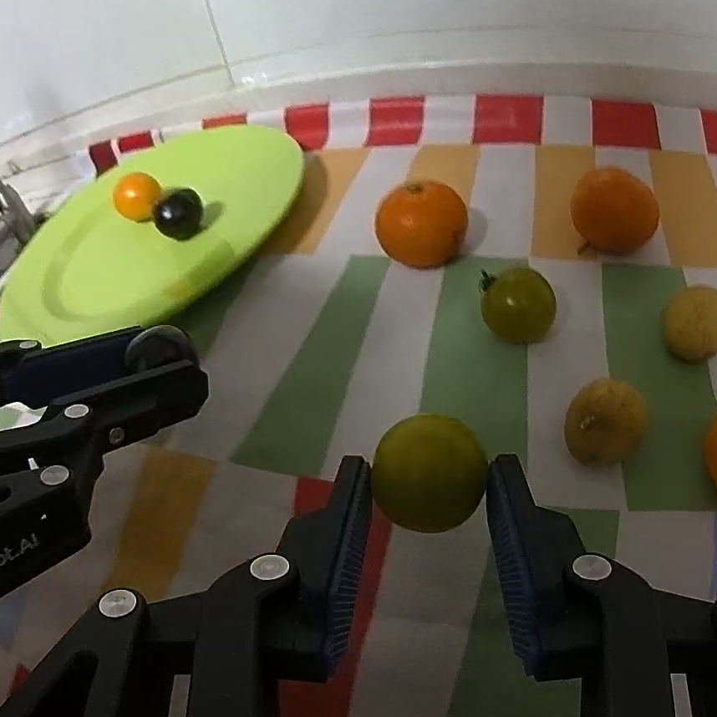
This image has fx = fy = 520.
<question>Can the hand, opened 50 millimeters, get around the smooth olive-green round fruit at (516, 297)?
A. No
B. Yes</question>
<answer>B</answer>
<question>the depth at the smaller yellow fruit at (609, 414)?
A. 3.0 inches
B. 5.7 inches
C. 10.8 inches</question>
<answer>B</answer>
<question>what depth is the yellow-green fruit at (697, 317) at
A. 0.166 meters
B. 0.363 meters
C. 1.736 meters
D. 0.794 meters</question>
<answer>A</answer>
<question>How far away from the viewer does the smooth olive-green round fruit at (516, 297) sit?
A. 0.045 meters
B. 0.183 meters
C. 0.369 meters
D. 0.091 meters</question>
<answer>B</answer>
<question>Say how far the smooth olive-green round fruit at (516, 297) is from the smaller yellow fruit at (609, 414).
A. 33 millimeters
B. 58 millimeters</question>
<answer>B</answer>
